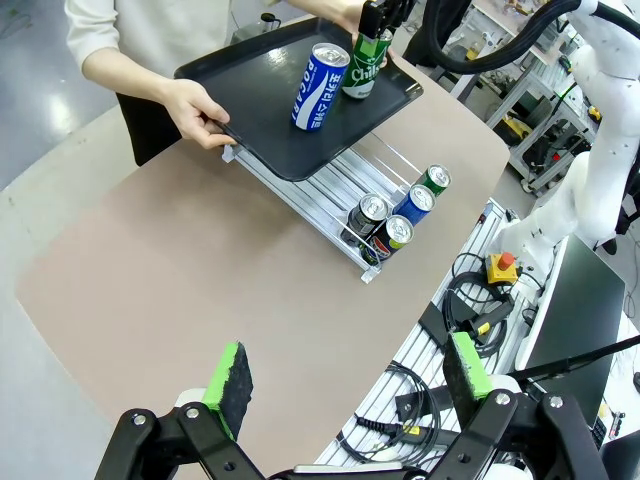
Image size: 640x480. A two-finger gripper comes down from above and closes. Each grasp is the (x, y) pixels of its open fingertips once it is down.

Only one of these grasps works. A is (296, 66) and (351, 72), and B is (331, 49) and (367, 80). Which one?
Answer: A

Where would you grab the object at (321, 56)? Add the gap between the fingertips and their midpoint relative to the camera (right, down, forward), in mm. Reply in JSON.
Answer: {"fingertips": [[300, 63], [349, 79]], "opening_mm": 75, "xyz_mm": [9, -250, 484]}

